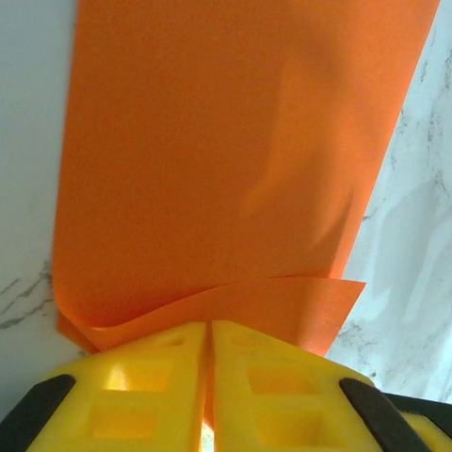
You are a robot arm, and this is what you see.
To line the gripper up with the orange paper sheet at (230, 122) in its own frame, it must move 0.05 m up.
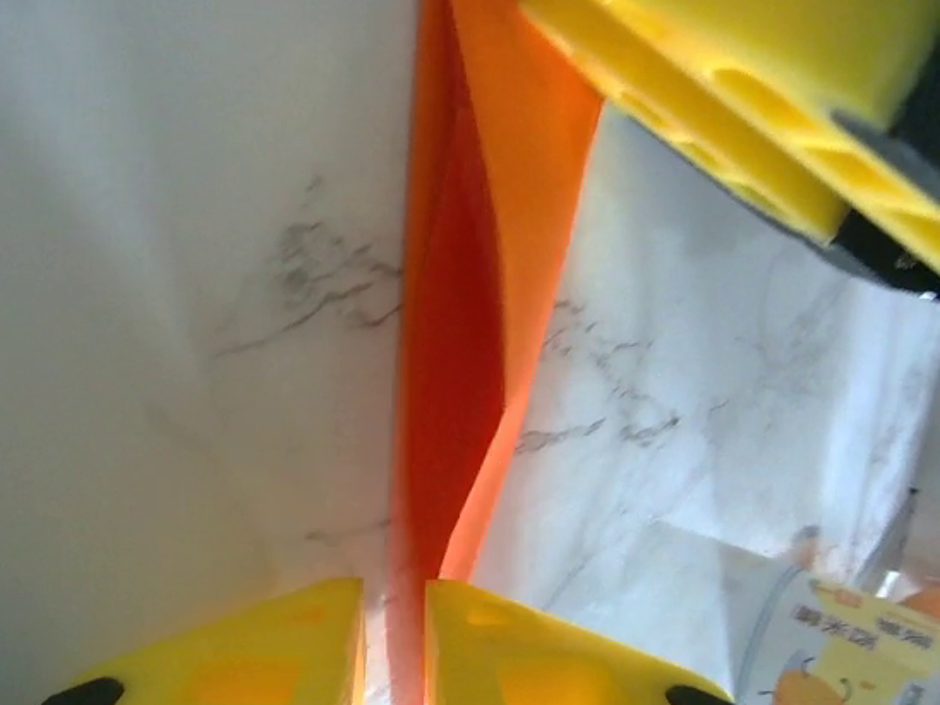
To line the gripper up with the thin bright-orange paper sheet at (503, 108) in its own frame, it must move 0.06 m up.
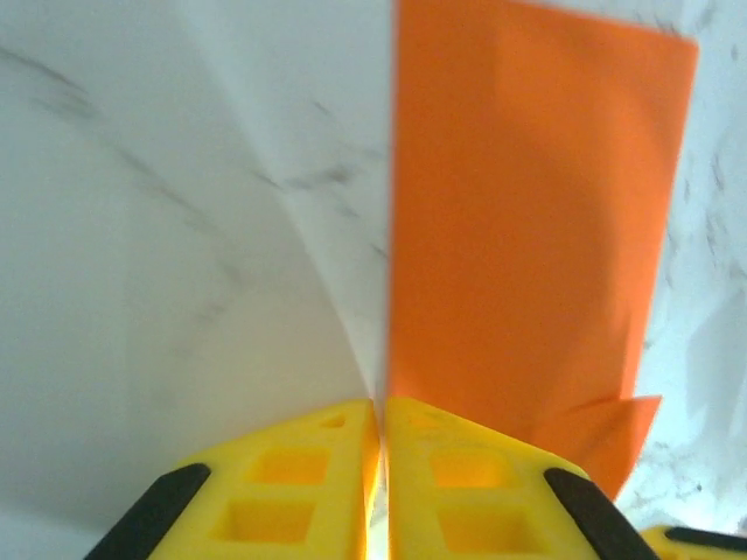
To line the gripper up with the orange paper sheet at (540, 116) in its own frame, it must move 0.05 m up.
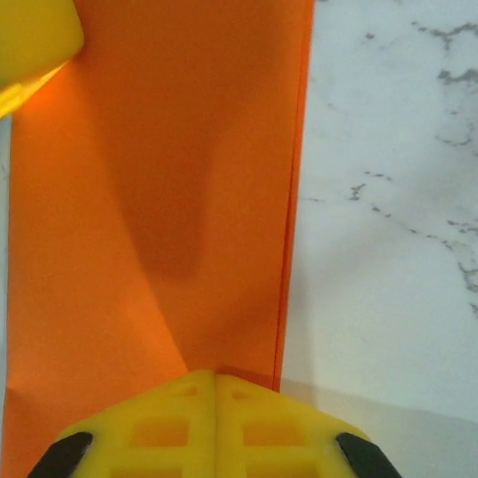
To line the gripper up with the orange paper sheet at (154, 153) in its own frame, it must move 0.05 m up.
